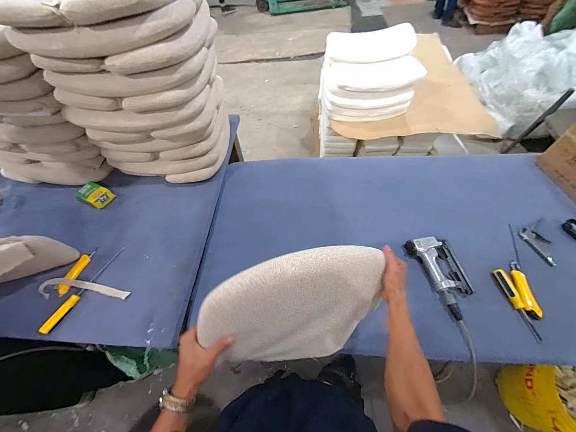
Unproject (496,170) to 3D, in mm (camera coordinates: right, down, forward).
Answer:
(849, -186, 987)

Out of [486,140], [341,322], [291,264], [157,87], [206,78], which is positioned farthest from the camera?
[486,140]

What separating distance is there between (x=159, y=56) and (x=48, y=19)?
225mm

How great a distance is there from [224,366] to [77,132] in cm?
128.6

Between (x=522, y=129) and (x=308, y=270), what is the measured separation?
8.477 ft

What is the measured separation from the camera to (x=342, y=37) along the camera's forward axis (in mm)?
1425

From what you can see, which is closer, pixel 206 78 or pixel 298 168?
pixel 206 78

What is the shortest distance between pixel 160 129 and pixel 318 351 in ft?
2.644

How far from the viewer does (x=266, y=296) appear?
44.6 centimetres

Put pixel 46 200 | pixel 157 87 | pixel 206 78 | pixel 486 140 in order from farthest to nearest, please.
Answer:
pixel 486 140 > pixel 46 200 > pixel 206 78 > pixel 157 87

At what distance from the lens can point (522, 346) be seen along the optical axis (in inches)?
25.36

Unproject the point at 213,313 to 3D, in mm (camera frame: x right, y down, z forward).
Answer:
(-126, 165, 412)

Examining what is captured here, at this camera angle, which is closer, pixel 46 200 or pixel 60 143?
pixel 60 143

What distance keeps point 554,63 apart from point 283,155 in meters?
2.197

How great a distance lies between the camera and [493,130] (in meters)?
1.279

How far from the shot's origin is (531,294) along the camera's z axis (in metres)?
0.712

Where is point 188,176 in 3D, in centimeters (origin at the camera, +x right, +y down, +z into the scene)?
(-40.2, -15.8, 97.8)

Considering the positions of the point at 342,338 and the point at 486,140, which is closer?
the point at 342,338

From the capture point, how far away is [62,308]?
0.743m

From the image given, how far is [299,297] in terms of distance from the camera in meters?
0.488

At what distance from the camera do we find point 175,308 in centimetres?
74.9

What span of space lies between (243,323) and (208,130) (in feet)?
2.382

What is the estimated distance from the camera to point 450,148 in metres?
1.622
